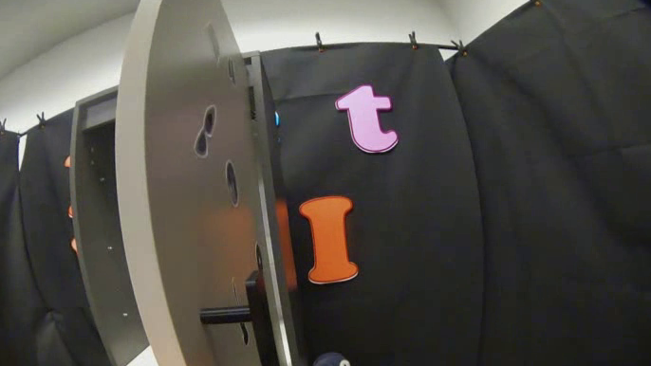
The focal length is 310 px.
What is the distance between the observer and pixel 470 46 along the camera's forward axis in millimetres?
1081

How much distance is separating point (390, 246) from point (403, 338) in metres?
0.386

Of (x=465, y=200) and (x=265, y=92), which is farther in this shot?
(x=465, y=200)

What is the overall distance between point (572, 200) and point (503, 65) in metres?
0.588

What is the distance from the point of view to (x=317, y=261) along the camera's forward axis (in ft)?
3.199

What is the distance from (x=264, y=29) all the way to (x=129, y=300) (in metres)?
1.409

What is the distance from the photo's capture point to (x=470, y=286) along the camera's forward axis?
96.8cm

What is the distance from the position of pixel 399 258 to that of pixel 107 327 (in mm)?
877

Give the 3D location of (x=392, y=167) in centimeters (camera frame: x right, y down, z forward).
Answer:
(22.6, -6.7, 104.7)

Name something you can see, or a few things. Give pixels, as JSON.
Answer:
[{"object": "shoe cabinet door", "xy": [172, 211]}]

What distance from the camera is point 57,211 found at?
0.930 metres

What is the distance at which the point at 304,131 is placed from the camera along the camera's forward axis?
1.055 metres

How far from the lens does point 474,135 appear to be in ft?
3.626

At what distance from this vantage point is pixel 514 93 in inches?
35.87

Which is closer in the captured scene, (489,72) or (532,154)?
(532,154)

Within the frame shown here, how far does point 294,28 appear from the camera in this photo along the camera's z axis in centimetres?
132.1

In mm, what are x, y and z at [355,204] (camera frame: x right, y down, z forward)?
(98, 79, 1021)
